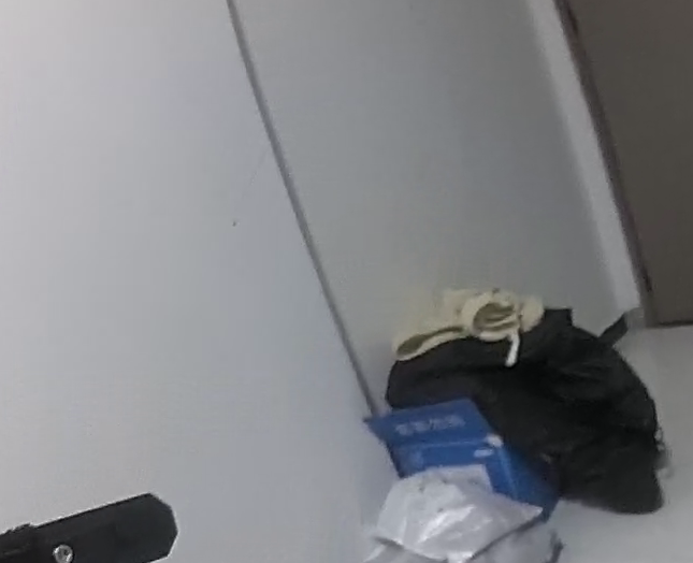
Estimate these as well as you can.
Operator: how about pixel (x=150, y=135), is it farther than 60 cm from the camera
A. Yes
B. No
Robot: A. Yes
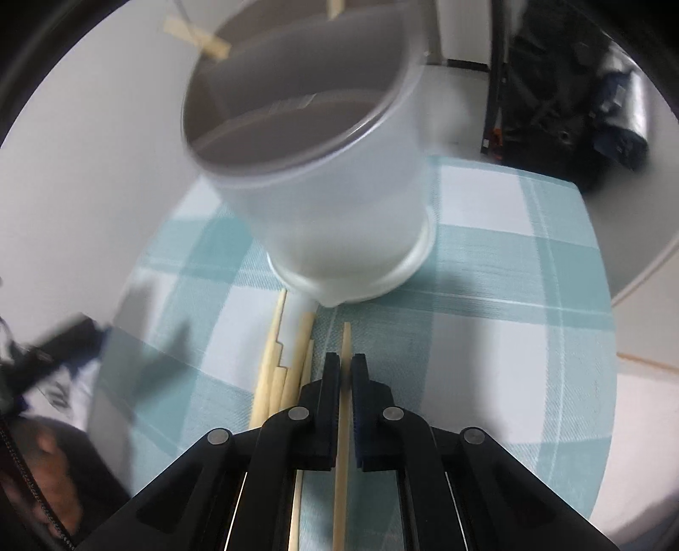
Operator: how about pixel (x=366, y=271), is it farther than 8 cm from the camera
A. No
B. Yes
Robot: B. Yes
